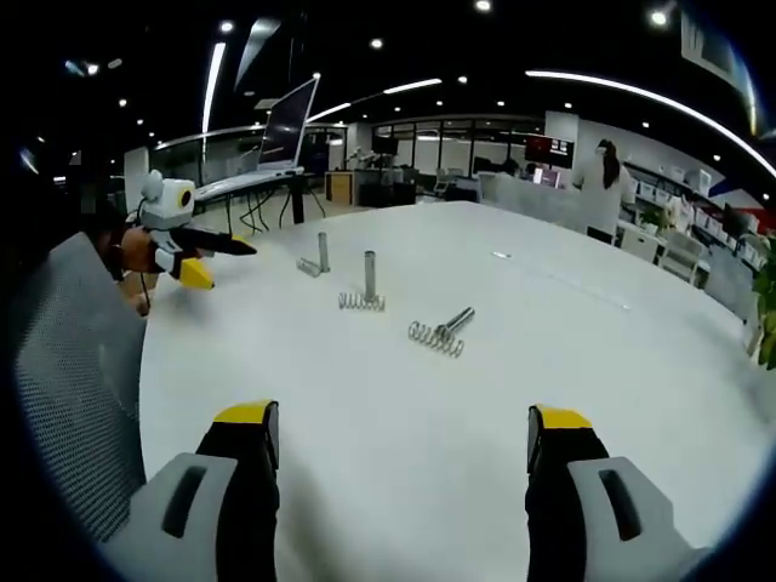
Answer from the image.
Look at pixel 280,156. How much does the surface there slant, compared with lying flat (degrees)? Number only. 78
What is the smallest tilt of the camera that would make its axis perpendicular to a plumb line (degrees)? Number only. 28
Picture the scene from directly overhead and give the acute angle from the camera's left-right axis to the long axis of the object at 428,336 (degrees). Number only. 39
